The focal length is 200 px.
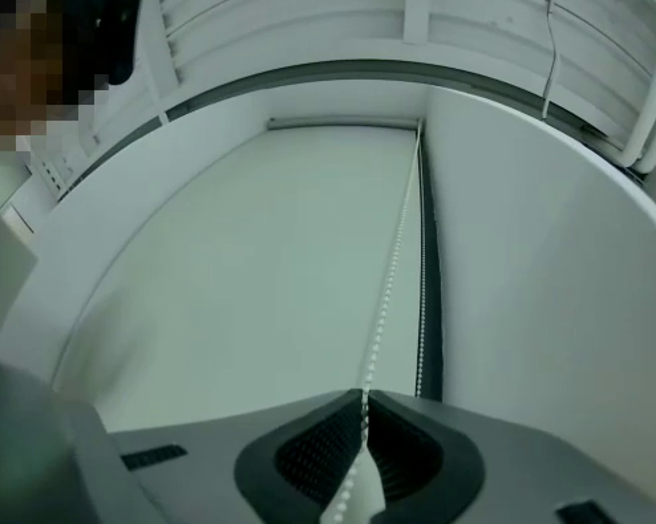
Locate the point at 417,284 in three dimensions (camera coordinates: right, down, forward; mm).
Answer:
(127, 31, 263)

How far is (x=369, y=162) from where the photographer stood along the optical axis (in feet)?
1.754

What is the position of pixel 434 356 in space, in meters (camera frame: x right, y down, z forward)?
(0.126, 0.112, 0.199)

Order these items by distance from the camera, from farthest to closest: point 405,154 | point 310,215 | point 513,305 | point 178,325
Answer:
point 405,154, point 310,215, point 178,325, point 513,305

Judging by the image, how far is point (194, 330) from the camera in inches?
10.14

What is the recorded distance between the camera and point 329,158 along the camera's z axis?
57.6cm

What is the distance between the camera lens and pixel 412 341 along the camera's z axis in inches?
8.30

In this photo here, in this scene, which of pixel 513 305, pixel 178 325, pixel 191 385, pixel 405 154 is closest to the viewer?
pixel 513 305

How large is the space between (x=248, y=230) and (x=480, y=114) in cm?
40.5

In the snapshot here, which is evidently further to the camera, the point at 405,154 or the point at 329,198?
the point at 405,154

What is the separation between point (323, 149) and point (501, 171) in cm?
61.1

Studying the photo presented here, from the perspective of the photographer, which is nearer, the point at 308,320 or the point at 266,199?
the point at 308,320

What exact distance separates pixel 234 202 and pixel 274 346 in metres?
0.378

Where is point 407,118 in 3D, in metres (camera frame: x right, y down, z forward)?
(0.323, -0.651, 0.757)

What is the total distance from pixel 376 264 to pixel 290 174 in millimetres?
377

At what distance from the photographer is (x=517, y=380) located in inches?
2.83

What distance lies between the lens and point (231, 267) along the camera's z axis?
326 mm

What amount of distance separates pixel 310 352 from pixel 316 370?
0.023 metres

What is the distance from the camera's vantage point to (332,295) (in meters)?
0.267

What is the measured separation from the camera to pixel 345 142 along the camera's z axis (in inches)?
26.34

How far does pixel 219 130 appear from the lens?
2.271 ft

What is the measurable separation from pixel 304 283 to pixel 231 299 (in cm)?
11.1
